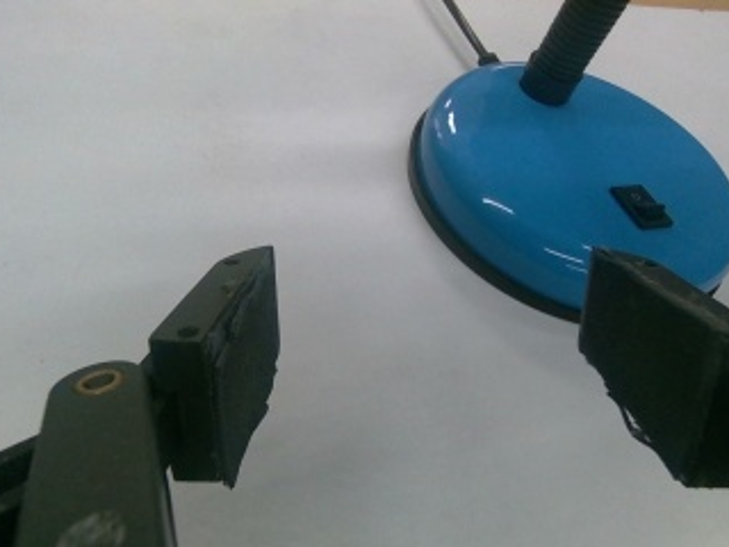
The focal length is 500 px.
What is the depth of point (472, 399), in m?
0.150
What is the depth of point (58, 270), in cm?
14.8
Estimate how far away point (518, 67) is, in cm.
23.2
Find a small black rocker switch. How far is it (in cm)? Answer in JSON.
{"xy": [641, 206], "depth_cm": 18.1}
